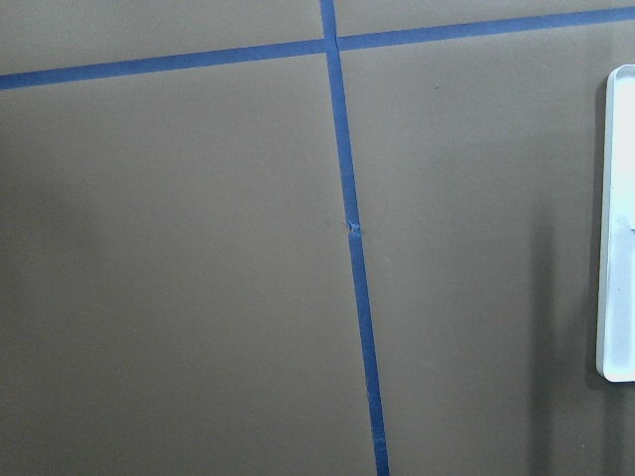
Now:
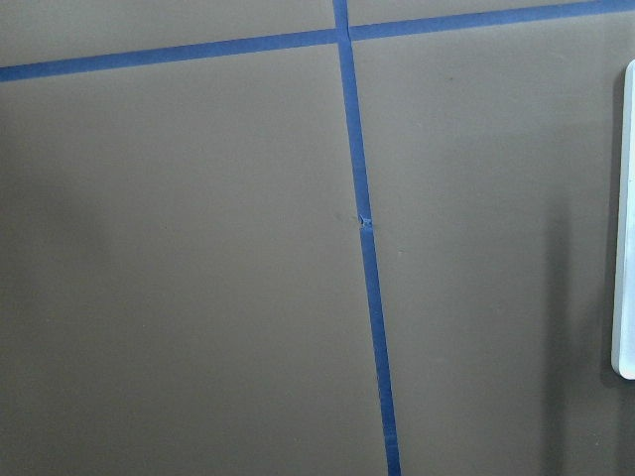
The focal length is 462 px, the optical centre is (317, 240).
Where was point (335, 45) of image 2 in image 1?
[324, 54]
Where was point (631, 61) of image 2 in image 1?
[613, 71]
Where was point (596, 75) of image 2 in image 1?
[579, 84]
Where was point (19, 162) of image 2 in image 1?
[12, 169]
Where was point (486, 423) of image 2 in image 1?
[474, 426]
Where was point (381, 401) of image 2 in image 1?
[370, 404]
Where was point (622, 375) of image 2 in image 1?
[607, 377]
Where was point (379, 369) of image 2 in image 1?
[368, 372]
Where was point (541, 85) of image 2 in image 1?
[525, 94]
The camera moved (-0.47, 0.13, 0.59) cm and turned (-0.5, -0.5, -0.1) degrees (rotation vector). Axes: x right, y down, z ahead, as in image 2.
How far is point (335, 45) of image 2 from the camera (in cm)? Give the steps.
Match in image 1: (324, 54)
Lens distortion: small
Without the rotation = (324, 54) rotated by (0.5, 0.5, 0.1) degrees = (328, 49)
Disparity in x = 328 - 335 = -7 px, too small to triangulate
Estimated depth ≈ 32.5 cm
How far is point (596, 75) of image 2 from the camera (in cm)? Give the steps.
Match in image 1: (579, 84)
Lens distortion: small
Without the rotation = (579, 84) rotated by (0.5, 0.5, 0.1) degrees = (585, 79)
Disparity in x = 585 - 596 = -11 px
Pixels from centre = 585 - 317 = 268 px
Depth = (focal length · move right - pixels from centre · move ahead) / disparity = (462 · (-0.47) - 268 · 0.59) / (-11) = (-217.14 - 158.12) / (-11) = -375.26 / (-11) = 34.1 cm
